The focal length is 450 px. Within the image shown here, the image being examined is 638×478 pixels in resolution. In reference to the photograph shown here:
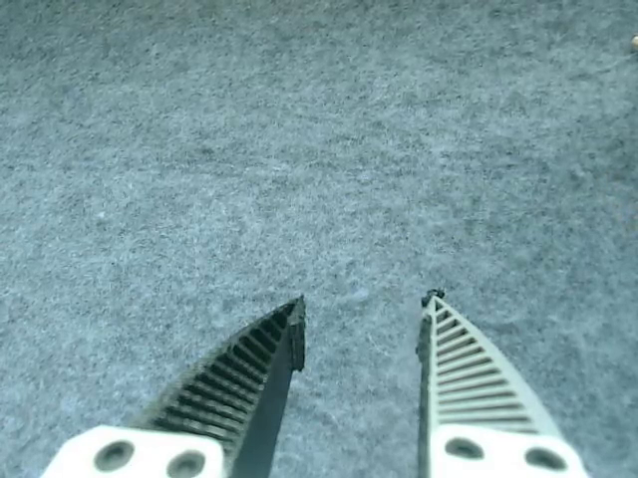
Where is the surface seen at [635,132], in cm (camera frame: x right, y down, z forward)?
(12.4, -4.1, 17.6)

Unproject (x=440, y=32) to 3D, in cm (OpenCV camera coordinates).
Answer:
(5.9, -10.0, 22.1)

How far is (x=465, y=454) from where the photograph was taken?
0.069m

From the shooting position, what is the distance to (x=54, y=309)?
201 millimetres

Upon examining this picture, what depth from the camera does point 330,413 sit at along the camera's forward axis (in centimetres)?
15.7

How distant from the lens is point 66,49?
0.923ft

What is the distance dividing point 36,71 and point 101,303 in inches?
6.87

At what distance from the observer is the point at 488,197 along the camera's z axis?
17.8 centimetres

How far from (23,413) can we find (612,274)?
0.231 metres

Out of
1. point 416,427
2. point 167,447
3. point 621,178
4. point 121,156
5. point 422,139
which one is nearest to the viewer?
point 167,447

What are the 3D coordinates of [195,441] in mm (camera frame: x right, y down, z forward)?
(-20, 33, 72)

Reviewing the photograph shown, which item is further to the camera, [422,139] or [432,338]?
[422,139]

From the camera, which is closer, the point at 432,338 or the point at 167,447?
the point at 167,447

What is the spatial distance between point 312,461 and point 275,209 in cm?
10.0

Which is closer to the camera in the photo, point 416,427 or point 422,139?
point 416,427

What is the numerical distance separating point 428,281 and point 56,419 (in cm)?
15.5

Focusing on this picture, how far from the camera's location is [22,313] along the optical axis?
20.3 cm

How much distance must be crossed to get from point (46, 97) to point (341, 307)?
22.2 cm

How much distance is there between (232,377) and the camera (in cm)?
9.2

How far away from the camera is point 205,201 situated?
0.683 feet

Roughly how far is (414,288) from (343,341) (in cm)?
3.3

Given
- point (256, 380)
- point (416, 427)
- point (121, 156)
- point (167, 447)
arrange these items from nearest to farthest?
point (167, 447), point (256, 380), point (416, 427), point (121, 156)

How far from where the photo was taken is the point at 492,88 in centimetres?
20.0
